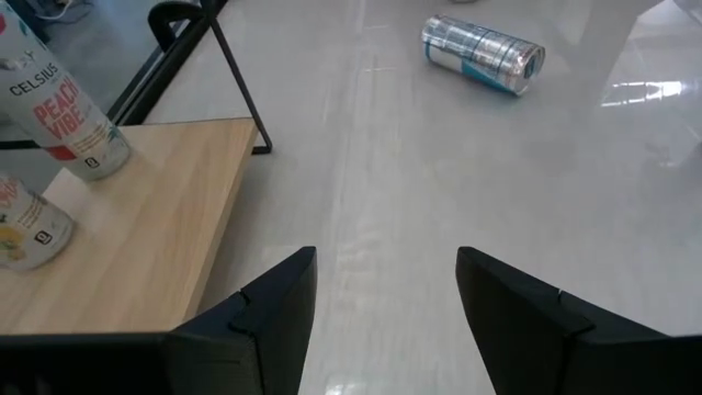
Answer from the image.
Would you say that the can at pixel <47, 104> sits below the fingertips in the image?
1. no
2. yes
1.
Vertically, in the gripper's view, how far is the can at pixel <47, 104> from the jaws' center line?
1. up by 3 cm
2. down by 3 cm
1.
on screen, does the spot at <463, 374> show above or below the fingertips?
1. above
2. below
2.
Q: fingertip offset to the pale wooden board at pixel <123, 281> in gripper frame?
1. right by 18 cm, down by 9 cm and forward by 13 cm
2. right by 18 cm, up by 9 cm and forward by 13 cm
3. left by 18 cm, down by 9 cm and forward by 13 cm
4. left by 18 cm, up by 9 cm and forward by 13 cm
3.
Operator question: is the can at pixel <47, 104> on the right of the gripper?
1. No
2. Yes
1.
